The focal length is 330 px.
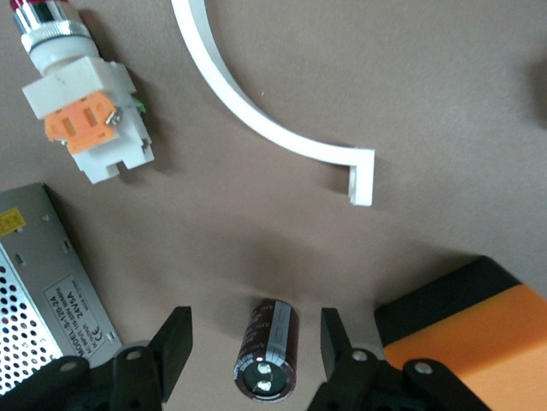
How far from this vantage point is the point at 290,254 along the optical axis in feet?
0.611

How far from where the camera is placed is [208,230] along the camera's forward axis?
18.7cm

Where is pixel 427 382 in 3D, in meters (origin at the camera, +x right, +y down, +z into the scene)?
(0.045, 0.052, 0.098)

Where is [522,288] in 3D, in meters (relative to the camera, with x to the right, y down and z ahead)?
(0.105, 0.034, 0.140)

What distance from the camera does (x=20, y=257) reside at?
16.4cm

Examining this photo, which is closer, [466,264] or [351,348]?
[351,348]

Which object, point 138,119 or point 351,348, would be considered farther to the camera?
point 138,119

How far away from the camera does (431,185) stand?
0.167m

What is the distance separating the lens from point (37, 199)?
0.598ft

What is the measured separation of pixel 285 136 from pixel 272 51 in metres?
0.047

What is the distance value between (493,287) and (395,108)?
9.5 centimetres

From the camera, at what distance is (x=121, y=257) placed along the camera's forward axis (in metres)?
0.197

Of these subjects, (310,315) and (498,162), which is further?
(310,315)

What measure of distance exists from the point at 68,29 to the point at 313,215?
0.465 feet

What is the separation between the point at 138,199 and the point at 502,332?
18.4 cm

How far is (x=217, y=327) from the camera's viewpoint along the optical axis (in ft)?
0.673

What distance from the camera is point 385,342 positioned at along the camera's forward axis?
16.4 centimetres

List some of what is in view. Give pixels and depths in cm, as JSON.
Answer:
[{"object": "grey power supply", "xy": [43, 282], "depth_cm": 17.2}, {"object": "capacitor", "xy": [267, 351], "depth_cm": 15.4}]
